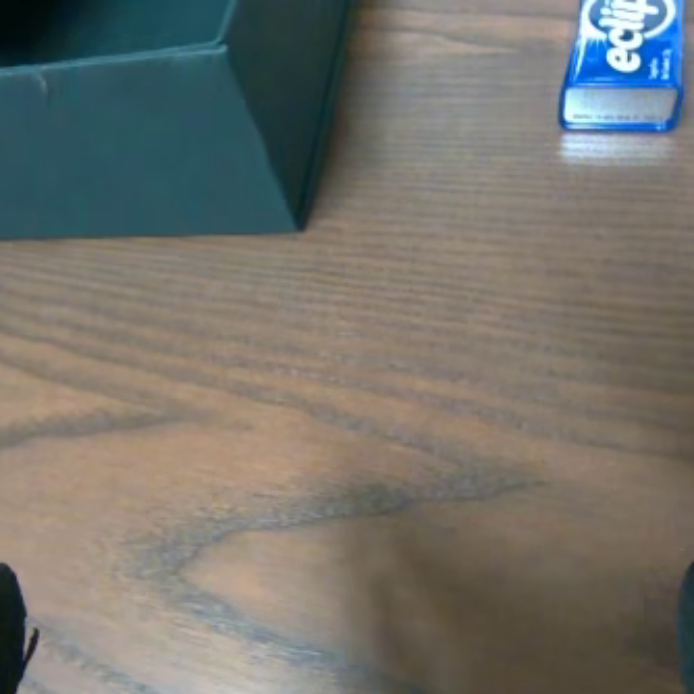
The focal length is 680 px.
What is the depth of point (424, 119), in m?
0.262
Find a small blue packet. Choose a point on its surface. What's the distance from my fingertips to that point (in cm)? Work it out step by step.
Where the fingertips would meet: pixel (337, 618), depth ≈ 9.5 cm
Small blue packet: pixel (624, 71), depth ≈ 22.4 cm
Ahead = object depth − fingertip depth = 22.4 − 9.5 = 12.9 cm
Right of the fingertips ≈ 9.6 cm
Down from the fingertips ≈ -13.5 cm
Total distance = √(ahead² + right² + down²) = √(12.9² + 9.6² + (-13.5)²) = 21.0 cm
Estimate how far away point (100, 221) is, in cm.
25.6
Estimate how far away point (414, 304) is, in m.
0.222
